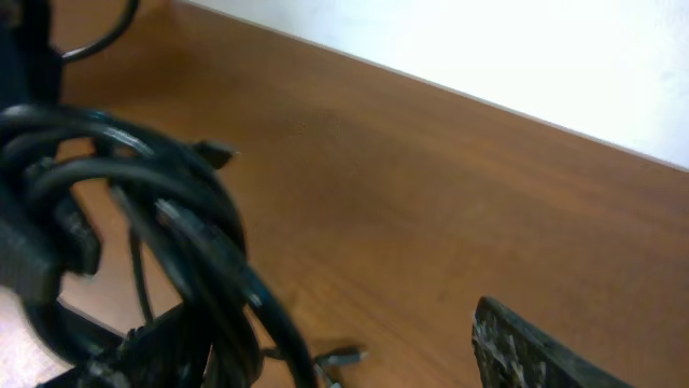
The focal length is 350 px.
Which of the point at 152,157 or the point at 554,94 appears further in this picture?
the point at 554,94

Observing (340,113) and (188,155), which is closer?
(188,155)

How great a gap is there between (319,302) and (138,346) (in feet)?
1.14

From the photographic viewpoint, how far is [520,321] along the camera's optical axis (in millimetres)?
77

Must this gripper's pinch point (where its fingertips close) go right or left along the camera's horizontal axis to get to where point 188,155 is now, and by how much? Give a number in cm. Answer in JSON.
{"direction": "left", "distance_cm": 3.7}

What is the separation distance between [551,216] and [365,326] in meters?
0.27

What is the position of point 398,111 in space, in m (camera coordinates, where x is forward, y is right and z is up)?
(0.579, 0.095, 0.134)

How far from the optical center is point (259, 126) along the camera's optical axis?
586 mm

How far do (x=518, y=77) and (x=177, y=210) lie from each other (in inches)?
22.01

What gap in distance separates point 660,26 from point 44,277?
1.825 feet

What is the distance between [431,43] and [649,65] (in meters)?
0.28

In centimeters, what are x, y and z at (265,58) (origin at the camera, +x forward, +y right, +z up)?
(70.7, -15.5, 27.1)

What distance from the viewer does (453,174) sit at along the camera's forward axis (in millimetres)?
493

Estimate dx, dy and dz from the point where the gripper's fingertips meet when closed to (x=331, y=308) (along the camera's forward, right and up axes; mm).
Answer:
(300, -12, -96)

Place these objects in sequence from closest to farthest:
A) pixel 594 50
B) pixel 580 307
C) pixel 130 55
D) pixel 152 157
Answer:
pixel 152 157
pixel 580 307
pixel 594 50
pixel 130 55

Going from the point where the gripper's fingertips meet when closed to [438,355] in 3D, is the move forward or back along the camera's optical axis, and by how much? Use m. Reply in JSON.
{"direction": "forward", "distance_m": 0.263}

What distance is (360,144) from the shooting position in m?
0.54

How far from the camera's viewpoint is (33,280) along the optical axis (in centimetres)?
8.1

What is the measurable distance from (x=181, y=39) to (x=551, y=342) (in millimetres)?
902

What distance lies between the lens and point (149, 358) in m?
0.07

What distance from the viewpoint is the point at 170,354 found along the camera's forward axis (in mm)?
73

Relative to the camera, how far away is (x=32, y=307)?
0.09 metres

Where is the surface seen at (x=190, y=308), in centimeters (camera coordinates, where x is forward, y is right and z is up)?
(8.4, -3.7, -2.8)

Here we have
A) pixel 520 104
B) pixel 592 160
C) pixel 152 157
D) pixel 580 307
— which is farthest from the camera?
pixel 520 104

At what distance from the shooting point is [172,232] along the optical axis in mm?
81

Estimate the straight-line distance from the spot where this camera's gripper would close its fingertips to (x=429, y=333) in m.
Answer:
0.31
